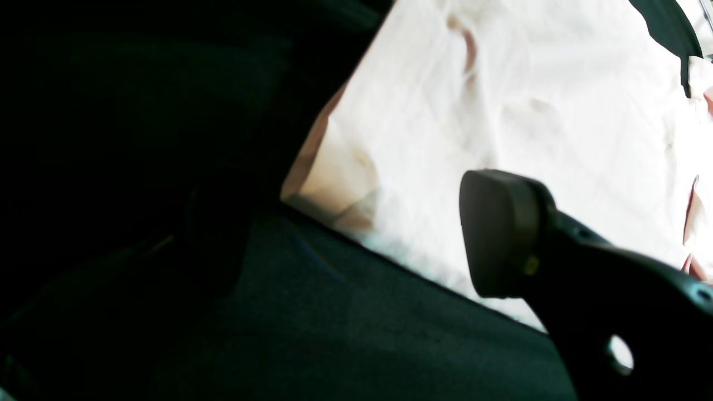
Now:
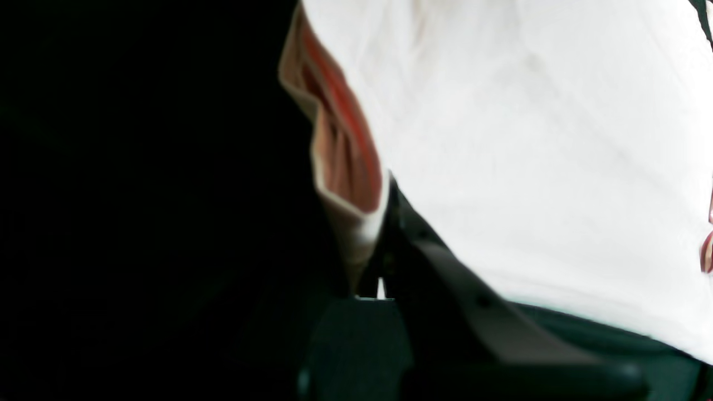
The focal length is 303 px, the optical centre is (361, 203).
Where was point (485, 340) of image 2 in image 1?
on the gripper
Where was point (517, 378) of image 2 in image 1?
on the gripper
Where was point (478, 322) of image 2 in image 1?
on the gripper
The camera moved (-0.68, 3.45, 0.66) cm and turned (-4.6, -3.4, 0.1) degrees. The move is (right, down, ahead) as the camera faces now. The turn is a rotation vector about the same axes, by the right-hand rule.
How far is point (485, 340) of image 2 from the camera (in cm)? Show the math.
Same point in image 1: it moves with the camera, so can't triangulate
Depth by eye ≈ 5.4 cm
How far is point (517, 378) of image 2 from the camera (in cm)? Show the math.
Same point in image 1: it moves with the camera, so can't triangulate
Depth by eye ≈ 4.2 cm
